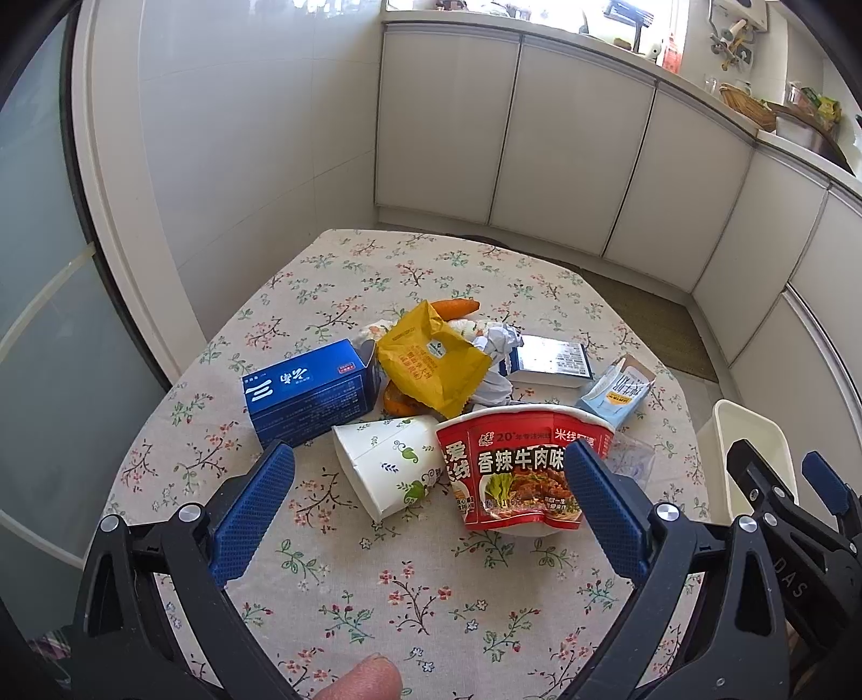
[request] Should the photographer's focus distance for the carrot be set nearer or farther compared with that for the tipped white paper cup?
[reply] farther
[request] Nudging the pale blue carton at (617, 390) so it sits nearer the image's vertical centre line means moving it which way, left or right?
[reply] left
